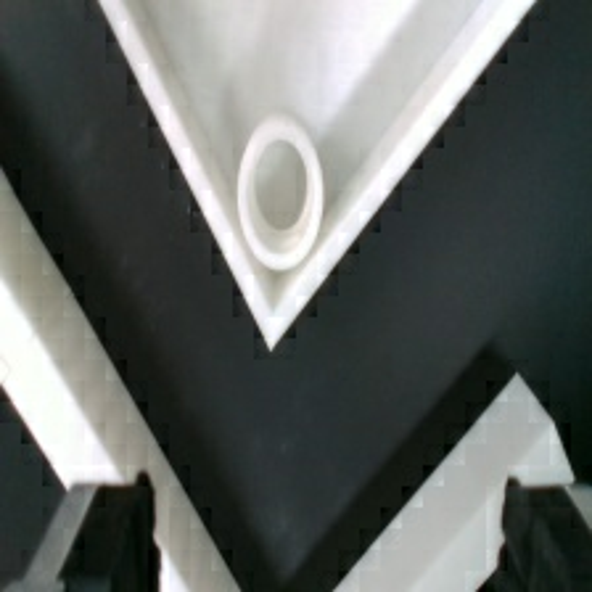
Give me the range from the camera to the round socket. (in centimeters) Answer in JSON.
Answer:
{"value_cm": 18.7}
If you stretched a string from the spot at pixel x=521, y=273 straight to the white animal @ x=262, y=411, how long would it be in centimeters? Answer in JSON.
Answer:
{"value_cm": null}
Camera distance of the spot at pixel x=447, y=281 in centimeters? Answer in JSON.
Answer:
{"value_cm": 19.9}
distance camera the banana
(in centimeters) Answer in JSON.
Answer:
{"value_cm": null}
